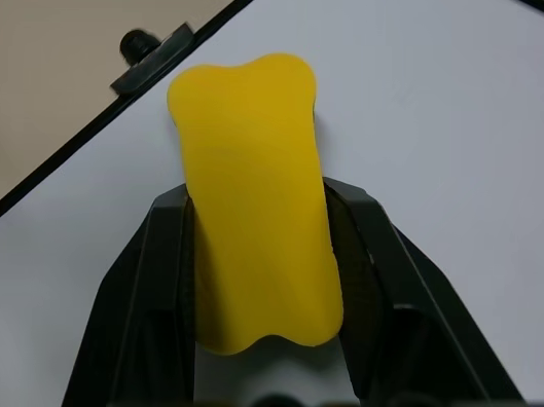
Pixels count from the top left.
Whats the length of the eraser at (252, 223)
6.2 cm, roughly.
